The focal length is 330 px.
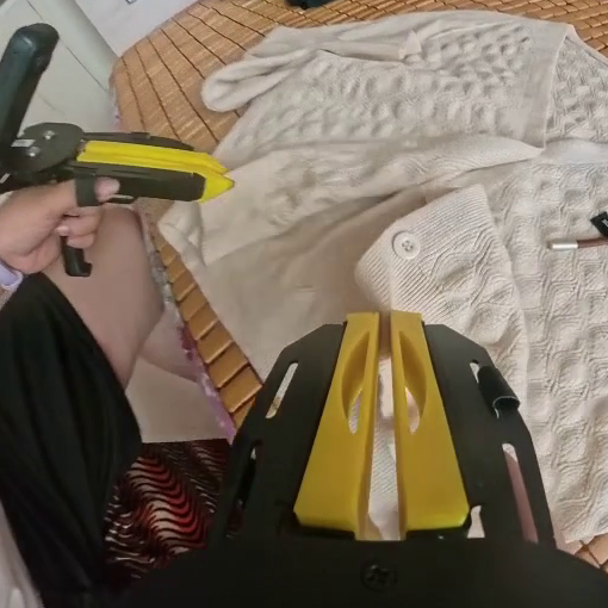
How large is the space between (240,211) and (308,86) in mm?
164

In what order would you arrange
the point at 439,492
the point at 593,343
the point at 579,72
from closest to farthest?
the point at 439,492
the point at 593,343
the point at 579,72

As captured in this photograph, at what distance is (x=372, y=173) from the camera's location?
27.6 cm

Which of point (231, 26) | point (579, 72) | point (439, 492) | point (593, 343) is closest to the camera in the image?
point (439, 492)

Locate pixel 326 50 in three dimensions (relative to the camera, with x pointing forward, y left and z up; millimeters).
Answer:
(327, -10, 293)

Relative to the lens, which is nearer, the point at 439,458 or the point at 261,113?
the point at 439,458

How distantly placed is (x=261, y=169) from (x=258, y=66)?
0.569 ft

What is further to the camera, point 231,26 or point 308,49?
point 231,26

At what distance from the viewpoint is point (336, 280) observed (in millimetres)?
262

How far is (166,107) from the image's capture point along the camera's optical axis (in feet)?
1.583

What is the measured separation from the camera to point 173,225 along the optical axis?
357 mm

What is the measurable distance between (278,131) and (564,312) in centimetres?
32.8

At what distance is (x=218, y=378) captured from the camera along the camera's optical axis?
0.283m

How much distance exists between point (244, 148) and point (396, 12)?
339 mm

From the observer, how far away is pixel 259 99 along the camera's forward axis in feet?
1.189

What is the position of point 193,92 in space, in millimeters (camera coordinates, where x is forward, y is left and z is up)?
(468, 190, 329)

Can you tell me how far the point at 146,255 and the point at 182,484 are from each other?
0.319 metres

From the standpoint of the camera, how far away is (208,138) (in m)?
0.397

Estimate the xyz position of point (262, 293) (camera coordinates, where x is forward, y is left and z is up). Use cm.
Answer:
(28.6, 3.5, 0.9)

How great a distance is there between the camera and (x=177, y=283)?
335 millimetres

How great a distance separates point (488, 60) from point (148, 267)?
0.499 metres

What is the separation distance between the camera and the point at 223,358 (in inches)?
11.29
